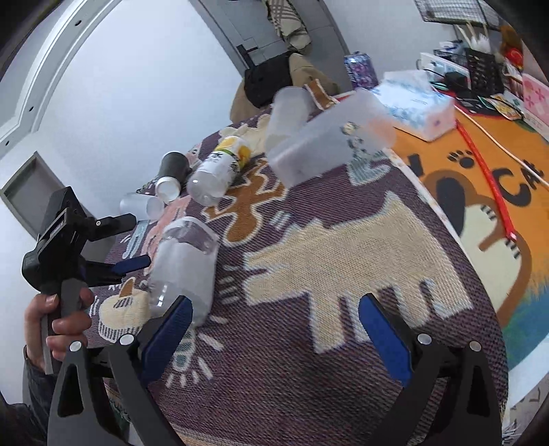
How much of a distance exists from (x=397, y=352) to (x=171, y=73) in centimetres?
201.1

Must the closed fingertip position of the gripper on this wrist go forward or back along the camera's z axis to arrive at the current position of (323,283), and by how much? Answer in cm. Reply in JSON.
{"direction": "forward", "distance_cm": 4.0}

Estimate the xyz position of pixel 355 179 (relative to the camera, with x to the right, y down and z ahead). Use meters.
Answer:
(0.094, -0.065, 0.228)

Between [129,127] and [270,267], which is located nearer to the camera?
[270,267]

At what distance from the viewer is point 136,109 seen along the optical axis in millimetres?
1370

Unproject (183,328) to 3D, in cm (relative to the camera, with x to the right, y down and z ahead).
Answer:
(-4.9, 5.0, 9.8)

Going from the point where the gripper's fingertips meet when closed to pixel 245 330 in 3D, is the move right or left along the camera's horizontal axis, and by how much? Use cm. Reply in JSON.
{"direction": "left", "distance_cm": 2.7}

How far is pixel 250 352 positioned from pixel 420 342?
0.14 meters

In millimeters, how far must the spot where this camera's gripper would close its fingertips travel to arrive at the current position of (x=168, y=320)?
68

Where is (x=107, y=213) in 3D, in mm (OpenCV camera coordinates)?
(-2303, -294, 2229)

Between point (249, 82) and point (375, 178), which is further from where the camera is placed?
point (249, 82)

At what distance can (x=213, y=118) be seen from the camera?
1570 mm

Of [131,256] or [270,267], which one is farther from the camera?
[131,256]

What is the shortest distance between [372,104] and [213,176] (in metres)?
0.24

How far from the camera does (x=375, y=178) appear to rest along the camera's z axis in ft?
0.69

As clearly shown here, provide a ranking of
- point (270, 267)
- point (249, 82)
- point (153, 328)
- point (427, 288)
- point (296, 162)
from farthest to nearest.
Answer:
1. point (249, 82)
2. point (296, 162)
3. point (270, 267)
4. point (427, 288)
5. point (153, 328)

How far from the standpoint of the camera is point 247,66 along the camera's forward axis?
125.1 centimetres

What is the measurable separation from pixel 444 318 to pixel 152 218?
1.752 ft

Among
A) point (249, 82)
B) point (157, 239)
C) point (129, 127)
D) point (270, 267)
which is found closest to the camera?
point (270, 267)

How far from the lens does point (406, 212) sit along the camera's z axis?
0.16m

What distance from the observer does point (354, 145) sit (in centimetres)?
21.2

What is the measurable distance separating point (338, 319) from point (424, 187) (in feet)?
0.51

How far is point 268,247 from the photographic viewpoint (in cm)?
22.2

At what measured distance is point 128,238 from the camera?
0.47 metres

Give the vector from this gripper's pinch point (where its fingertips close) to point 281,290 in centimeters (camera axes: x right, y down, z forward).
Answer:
(0.5, 1.3, 5.5)

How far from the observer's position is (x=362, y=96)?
191 mm

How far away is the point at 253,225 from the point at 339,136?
14.8 centimetres
